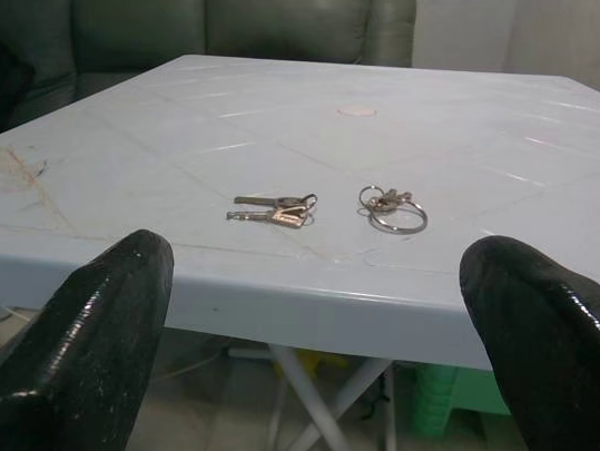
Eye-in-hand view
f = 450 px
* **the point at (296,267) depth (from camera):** 0.270 m
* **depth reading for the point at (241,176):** 0.388 m
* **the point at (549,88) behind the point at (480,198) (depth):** 0.407 m
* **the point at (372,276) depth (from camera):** 0.263 m
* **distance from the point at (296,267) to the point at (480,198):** 0.174 m
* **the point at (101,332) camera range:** 0.065 m
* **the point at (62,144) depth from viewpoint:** 0.448 m
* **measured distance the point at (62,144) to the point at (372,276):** 0.356 m
